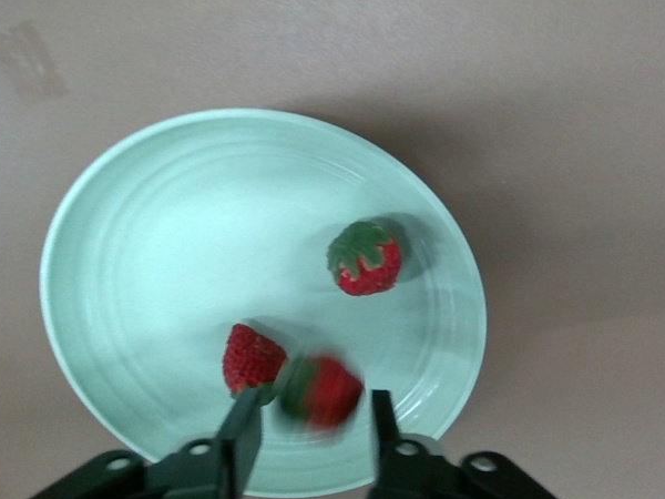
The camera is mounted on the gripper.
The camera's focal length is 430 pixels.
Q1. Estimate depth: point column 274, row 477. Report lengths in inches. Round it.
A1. Point column 274, row 477 sits about 9 inches away.

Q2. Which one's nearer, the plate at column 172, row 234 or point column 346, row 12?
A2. Point column 346, row 12.

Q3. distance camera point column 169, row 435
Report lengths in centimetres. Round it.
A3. Approximately 23 centimetres.

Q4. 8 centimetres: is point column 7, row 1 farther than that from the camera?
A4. yes

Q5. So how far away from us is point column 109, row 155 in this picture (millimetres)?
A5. Roughly 165 millimetres.

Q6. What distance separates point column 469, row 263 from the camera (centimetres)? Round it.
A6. The camera is 17 centimetres from point column 469, row 263.

